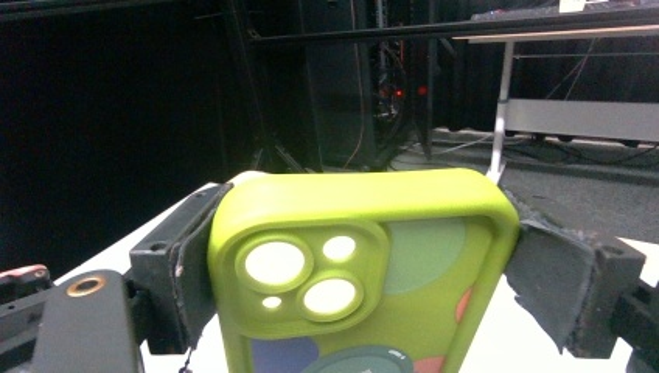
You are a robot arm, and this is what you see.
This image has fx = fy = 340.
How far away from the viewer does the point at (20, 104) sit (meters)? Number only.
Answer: 0.86
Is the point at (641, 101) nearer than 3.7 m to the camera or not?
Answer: yes
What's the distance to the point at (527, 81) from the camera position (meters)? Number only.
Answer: 1.67
